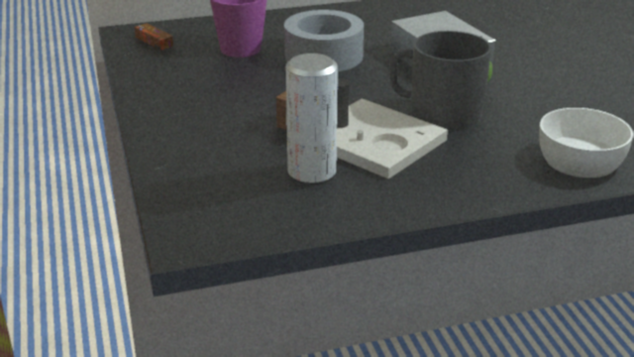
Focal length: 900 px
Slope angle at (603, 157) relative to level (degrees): 86
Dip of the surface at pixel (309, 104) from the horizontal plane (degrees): 90
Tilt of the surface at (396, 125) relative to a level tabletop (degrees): 0
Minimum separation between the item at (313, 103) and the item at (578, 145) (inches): 9
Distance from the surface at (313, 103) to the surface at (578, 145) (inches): 13
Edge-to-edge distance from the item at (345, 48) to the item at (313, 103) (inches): 9
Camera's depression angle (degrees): 31
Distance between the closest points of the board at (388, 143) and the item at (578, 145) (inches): 4
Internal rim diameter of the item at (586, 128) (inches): 4
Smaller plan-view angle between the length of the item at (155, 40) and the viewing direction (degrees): 43
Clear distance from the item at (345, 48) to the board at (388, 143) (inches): 4
